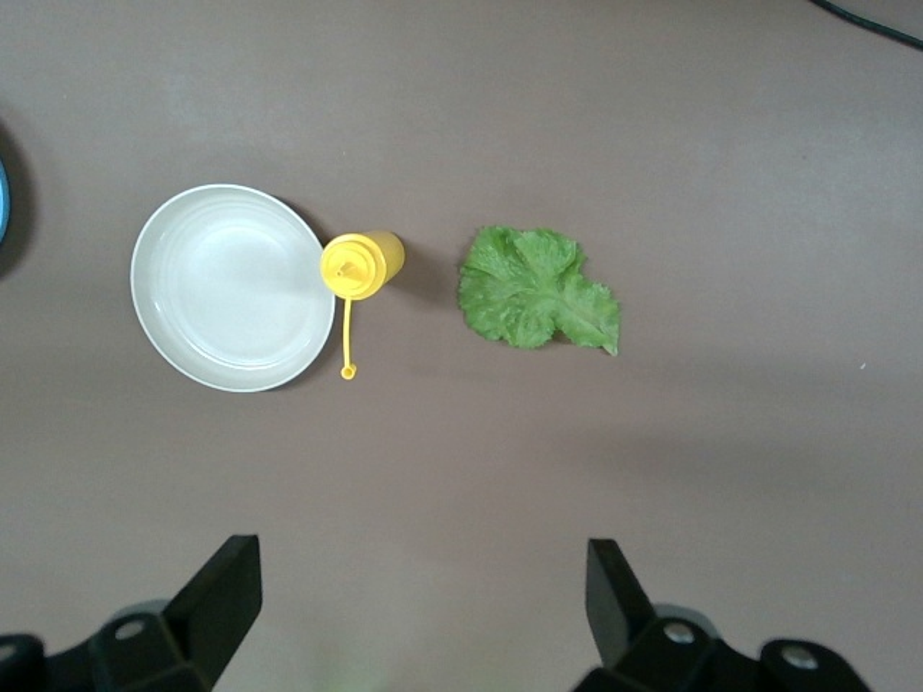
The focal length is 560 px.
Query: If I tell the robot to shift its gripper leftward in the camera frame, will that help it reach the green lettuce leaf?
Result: no
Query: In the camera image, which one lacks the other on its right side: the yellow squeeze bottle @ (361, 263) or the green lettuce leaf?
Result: the green lettuce leaf
